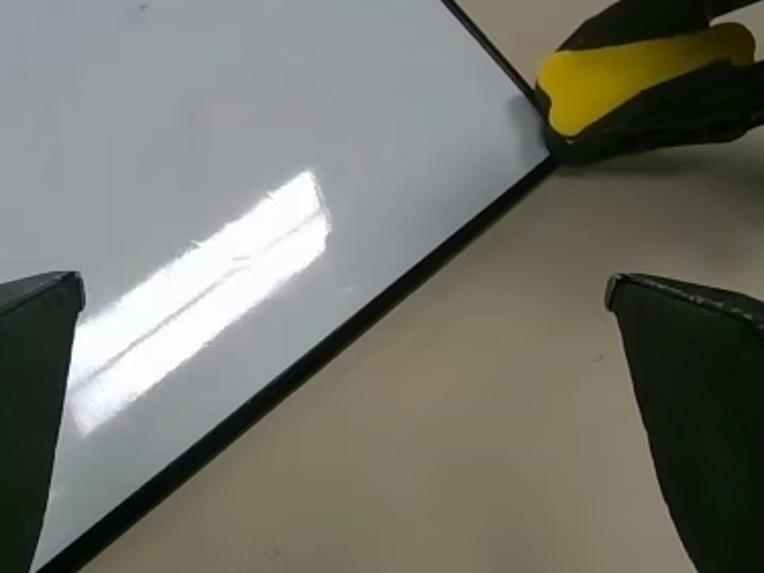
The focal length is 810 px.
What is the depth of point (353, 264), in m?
0.216
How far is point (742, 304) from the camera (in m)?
0.081
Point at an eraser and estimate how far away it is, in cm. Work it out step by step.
Location: (640, 78)
Endpoints: (548, 101), (736, 22)
Apparent span = sqrt((736 - 548)**2 + (101 - 22)**2) = 204 px
Real span ~ 6.2 cm
Depth = focal length * real span / apparent span = 810 * 6.2 / 204 = 24.6 cm
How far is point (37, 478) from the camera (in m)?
0.086
